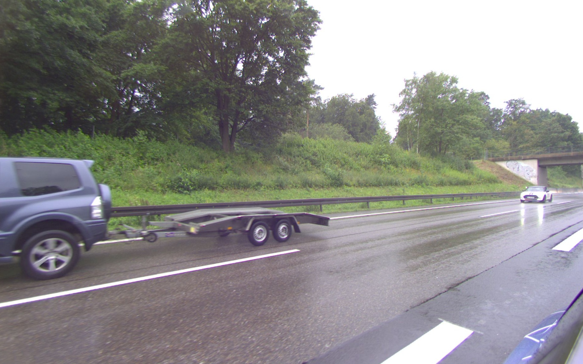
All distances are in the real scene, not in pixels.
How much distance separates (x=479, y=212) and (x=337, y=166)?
11040mm

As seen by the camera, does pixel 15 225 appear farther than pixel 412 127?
No

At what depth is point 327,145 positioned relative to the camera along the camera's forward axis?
27940 mm

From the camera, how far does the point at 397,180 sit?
26.1m

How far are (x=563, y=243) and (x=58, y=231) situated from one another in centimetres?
1088

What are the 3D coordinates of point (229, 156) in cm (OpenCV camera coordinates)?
(-424, -169, 2121)

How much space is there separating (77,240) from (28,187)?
1075 millimetres

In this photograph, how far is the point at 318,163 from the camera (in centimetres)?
2437

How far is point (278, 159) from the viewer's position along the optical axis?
75.1ft

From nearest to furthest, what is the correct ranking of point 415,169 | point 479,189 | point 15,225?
point 15,225 < point 415,169 < point 479,189

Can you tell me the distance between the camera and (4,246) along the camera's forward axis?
442cm

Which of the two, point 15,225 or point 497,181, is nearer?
point 15,225

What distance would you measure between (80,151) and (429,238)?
13576mm

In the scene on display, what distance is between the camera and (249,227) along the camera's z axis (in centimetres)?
792

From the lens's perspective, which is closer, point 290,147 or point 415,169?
point 290,147

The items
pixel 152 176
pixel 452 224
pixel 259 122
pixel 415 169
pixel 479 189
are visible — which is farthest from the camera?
pixel 479 189

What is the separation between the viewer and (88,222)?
526 cm

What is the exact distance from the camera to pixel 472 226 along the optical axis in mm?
10813

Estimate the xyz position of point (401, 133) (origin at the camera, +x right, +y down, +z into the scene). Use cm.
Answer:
(1394, -596, 4022)

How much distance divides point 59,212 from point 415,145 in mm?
38215

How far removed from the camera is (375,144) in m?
31.4

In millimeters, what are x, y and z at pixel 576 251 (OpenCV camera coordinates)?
(6201, 1453, 7014)

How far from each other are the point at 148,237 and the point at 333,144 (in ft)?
70.7
